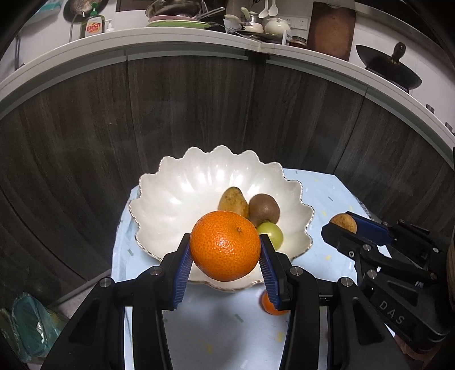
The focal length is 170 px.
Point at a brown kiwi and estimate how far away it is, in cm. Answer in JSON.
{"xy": [264, 210], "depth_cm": 26.9}
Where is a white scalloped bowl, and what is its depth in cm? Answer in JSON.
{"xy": [187, 188], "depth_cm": 33.5}
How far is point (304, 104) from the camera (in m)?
0.454
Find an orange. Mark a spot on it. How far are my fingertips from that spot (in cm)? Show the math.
Where the fingertips would meet: pixel (224, 239), depth ≈ 13.1 cm
Orange: pixel (225, 243), depth ≈ 9.2 cm
Ahead = object depth - fingertip depth = 9.2 - 13.1 = -3.9 cm
Right of the fingertips ≈ 0.0 cm
Down from the fingertips ≈ -0.8 cm
Straight-line distance = √(ahead² + right² + down²) = √((-3.9)² + 0.0² + (-0.8)²) = 4.0 cm
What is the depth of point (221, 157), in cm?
36.1
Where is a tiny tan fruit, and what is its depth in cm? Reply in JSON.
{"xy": [343, 220], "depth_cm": 12.4}
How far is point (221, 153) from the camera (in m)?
0.360
